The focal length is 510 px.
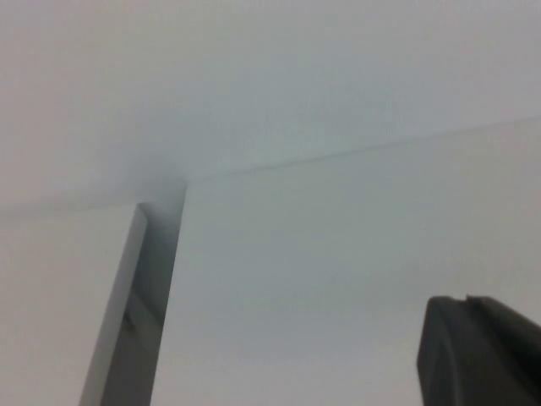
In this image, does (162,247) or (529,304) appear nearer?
(529,304)

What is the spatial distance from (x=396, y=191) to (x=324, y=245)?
0.313ft

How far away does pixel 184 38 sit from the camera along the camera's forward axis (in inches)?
19.05

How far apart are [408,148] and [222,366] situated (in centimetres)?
30.1

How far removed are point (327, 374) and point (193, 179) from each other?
0.30m

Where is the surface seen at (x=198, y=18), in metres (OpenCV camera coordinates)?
(-0.067, -0.172, 0.469)

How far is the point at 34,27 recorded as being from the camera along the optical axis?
0.48 meters

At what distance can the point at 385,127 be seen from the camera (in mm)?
560

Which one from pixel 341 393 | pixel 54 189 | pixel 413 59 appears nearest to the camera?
pixel 341 393

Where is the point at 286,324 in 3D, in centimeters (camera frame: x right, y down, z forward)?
(1.3, 10.2, 45.0)

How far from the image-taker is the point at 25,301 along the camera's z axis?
56.6cm

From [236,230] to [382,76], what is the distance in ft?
0.71

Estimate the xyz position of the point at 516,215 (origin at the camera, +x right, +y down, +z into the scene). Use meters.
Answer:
(0.217, 0.006, 0.462)

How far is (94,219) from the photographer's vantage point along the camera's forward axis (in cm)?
63.2

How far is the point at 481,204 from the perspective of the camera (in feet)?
1.58

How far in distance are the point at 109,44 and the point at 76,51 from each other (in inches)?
1.34

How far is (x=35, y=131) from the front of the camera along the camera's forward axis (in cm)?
57.1

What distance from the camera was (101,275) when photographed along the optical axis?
55.8 centimetres

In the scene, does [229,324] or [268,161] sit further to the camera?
[268,161]

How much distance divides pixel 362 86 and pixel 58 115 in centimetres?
32.1

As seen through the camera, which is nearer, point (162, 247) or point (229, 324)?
point (229, 324)

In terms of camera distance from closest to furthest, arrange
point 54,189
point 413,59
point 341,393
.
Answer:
1. point 341,393
2. point 413,59
3. point 54,189

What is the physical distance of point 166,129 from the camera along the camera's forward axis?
0.56m
